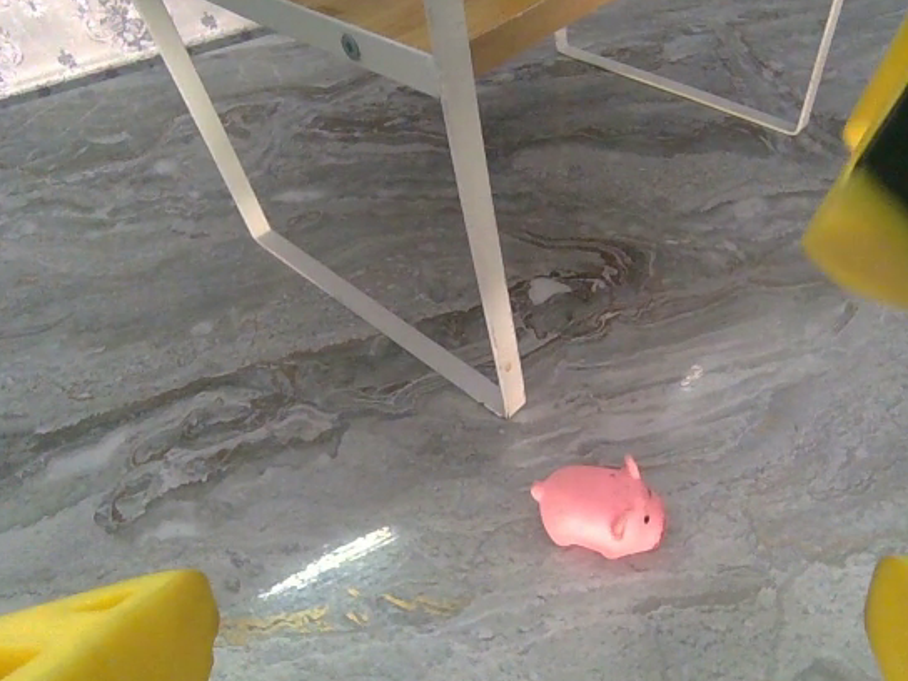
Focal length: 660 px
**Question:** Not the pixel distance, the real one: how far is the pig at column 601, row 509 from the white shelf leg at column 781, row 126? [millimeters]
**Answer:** 316 mm.

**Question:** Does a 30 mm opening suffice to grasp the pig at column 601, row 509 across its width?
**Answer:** No.

